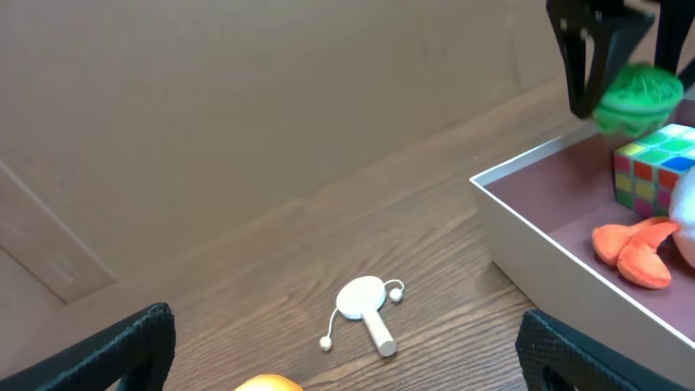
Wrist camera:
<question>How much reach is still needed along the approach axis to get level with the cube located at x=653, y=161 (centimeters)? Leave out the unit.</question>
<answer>18.8</answer>
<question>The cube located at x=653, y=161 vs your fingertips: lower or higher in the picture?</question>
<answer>Higher</answer>
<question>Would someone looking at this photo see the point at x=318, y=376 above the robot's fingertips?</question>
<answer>No</answer>
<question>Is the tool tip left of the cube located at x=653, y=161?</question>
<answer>Yes</answer>
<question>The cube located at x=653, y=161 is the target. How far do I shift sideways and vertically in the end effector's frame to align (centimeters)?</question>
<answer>23.8 right and 2.3 down</answer>
